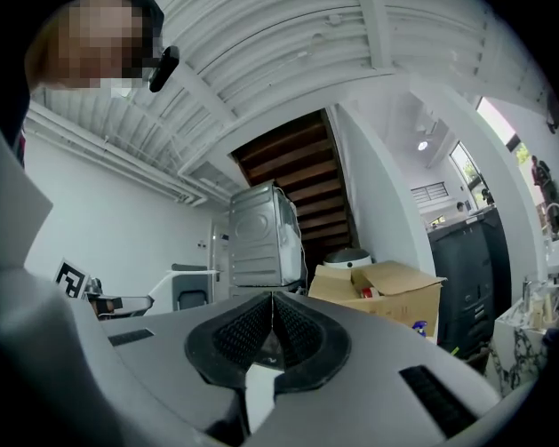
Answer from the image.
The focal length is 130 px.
The extra depth of the surface at x=278, y=148 over the surface at x=229, y=125 is 382 mm.
How much farther the surface at x=378, y=223 is than the surface at x=257, y=285 from the camera: 185 mm.
Measured from the camera, the surface at x=192, y=139 is 1352 mm away.
Looking at the surface at x=313, y=282 and the surface at x=354, y=109, the one further back is the surface at x=354, y=109.
Straight-line distance, the surface at x=354, y=109 to the surface at x=192, y=139: 1830 mm.
The distance from the surface at x=278, y=148 to the surface at x=378, y=223 is 1379 mm.
